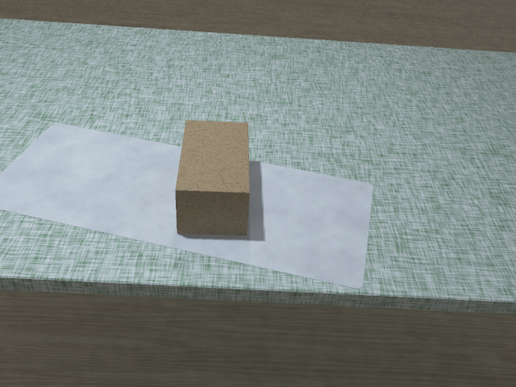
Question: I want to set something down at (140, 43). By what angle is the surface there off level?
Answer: 0 deg

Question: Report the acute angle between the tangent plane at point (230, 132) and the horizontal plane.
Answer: 0 deg

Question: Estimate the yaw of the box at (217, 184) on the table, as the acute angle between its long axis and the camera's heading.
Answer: 5 deg

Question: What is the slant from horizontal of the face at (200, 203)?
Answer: 90 deg

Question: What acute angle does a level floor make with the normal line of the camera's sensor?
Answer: 39 deg

